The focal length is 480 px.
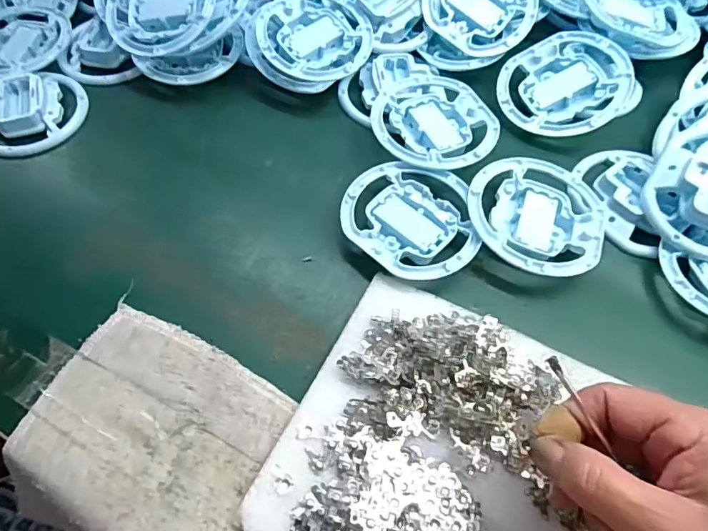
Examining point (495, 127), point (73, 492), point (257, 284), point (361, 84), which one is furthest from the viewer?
point (361, 84)

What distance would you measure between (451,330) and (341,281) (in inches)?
3.47

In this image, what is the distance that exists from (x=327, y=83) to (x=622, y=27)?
0.278 meters

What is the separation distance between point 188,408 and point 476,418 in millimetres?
177

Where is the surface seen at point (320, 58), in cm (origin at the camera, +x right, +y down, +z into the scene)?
(-3.3, -19.3, 44.9)

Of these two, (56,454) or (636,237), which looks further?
(636,237)

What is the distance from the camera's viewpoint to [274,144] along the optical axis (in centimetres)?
44.3

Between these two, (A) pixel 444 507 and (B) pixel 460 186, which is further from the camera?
(B) pixel 460 186

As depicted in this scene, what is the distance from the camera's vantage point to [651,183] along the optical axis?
0.388 m

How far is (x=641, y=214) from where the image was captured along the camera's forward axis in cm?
39.2

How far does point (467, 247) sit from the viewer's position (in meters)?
0.361

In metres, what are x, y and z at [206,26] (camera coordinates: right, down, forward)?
(-0.137, -0.219, 0.431)

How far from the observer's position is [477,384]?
301mm

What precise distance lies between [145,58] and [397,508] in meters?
0.444

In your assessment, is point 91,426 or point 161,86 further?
point 161,86

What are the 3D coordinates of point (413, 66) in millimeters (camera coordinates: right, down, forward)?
(54, -189, 462)

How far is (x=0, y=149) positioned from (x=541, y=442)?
472mm

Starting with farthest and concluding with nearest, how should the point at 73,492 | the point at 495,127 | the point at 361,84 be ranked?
the point at 361,84 > the point at 495,127 > the point at 73,492

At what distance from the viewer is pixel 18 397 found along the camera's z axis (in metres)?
0.305

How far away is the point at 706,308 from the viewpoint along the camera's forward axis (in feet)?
1.163

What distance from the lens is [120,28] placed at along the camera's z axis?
17.23 inches

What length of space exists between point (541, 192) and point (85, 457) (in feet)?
1.228

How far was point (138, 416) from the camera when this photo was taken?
298 mm
